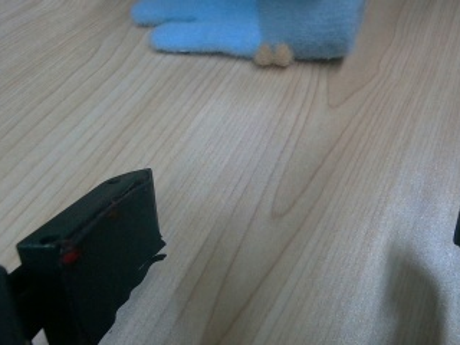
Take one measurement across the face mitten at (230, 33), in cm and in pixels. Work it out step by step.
True size ~ 10.2 cm
Edges: (153, 33), (355, 33)
Apparent size = 355 - 153 = 202 px
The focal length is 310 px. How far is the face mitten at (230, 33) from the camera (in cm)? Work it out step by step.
Distance from the camera = focal length * true size / apparent size = 310 * 10.2 / 202 = 15.7 cm
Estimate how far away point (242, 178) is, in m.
0.12
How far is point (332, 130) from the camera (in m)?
0.13
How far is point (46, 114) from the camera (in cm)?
14.3
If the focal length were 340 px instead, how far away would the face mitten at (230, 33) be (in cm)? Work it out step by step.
Distance from the camera = focal length * true size / apparent size = 340 * 10.2 / 202 = 17.2 cm
